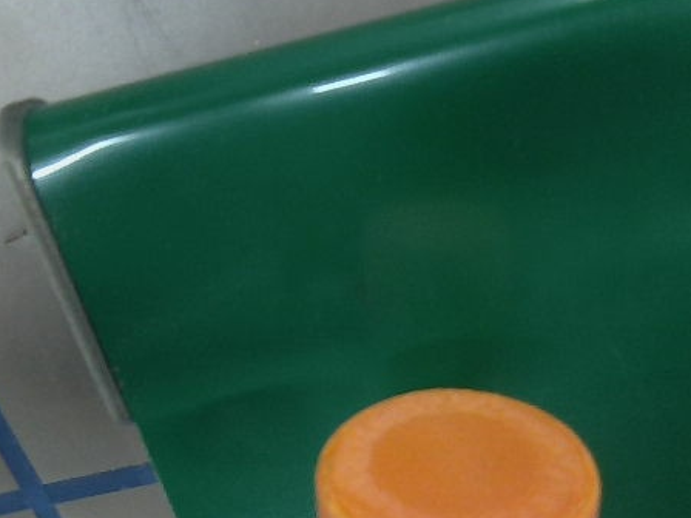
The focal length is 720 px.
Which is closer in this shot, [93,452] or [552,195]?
[552,195]

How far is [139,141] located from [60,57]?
0.088m

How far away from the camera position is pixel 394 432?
0.138 m

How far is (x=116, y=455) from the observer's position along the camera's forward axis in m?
0.279

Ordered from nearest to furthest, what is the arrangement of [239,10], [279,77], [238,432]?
[279,77]
[238,432]
[239,10]

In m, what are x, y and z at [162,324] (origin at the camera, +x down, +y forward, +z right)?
(0.016, 0.174, -0.044)

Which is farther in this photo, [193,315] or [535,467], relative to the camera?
[193,315]

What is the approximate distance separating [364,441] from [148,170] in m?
0.077

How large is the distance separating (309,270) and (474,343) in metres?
0.043

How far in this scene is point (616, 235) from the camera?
0.157 m

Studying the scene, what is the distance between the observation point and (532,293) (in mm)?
163

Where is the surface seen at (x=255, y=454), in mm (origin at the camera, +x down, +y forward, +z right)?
(50, 184, -23)

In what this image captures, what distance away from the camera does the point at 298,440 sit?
18.1 centimetres

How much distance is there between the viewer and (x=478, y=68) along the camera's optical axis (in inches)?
5.87

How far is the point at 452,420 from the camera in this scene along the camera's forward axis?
0.141m

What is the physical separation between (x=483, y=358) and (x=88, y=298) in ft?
0.312

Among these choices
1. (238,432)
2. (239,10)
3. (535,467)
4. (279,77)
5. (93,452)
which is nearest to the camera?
(535,467)

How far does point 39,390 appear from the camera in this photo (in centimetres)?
27.2

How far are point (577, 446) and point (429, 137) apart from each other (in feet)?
0.231

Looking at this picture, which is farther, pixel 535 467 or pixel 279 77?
pixel 279 77

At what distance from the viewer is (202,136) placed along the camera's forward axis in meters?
0.159

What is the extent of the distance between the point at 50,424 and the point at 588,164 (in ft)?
0.731

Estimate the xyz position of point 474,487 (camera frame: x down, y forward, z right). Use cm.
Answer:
(4.1, 12.4, 2.3)
